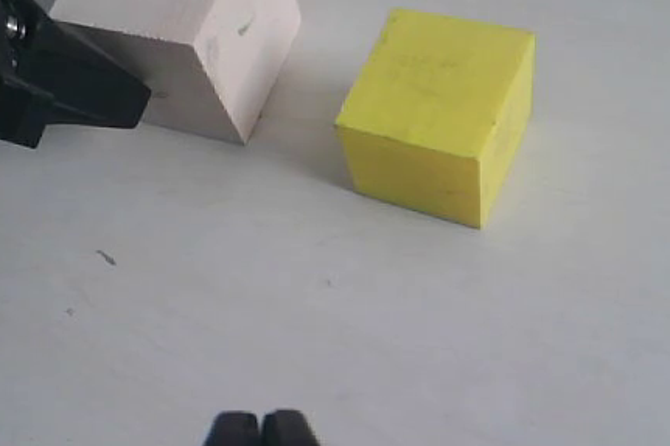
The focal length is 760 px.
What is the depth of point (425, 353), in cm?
32.2
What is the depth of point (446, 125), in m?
0.294
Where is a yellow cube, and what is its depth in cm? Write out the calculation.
Location: (434, 115)
Opposite edges: (407, 207), (462, 19)
Apparent span = √((462 − 407)² + (207 − 19)²) = 196 px
Actual span ≈ 8.1 cm
Distance from the camera = focal length × actual span / apparent span = 760 × 8.1 / 196 = 31.4 cm
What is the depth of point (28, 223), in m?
0.413
